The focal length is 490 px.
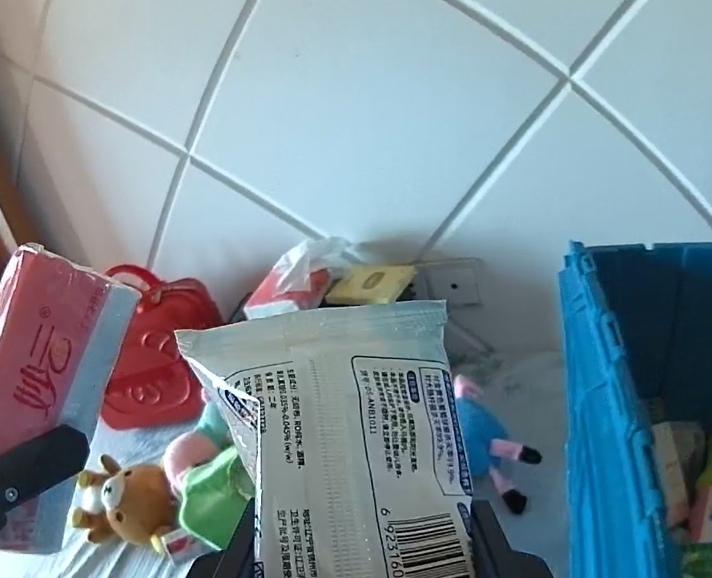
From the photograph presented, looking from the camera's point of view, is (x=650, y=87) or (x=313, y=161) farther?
(x=313, y=161)

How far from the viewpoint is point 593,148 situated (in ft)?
1.738

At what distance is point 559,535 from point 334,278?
433mm

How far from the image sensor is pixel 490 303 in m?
0.694

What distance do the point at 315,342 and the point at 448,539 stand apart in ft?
0.192

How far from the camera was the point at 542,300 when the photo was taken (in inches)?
26.37

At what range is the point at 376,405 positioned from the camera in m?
0.116

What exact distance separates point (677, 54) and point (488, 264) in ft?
1.255

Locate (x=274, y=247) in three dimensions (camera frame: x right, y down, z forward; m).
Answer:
(-0.120, -0.063, 0.732)

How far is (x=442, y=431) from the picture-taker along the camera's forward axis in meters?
0.115

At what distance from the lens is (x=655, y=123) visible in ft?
1.599

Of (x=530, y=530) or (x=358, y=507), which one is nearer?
(x=358, y=507)

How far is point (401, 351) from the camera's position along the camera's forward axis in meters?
0.126

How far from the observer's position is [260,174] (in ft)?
2.238

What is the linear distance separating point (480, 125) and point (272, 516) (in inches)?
22.49

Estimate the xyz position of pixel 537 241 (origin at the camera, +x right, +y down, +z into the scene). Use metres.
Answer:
(0.235, -0.068, 0.621)

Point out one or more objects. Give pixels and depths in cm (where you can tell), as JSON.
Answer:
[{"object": "blue crate", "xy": [613, 443]}, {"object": "wipes pack", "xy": [356, 500], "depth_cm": 10.2}]

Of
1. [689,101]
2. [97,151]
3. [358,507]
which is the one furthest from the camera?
[97,151]
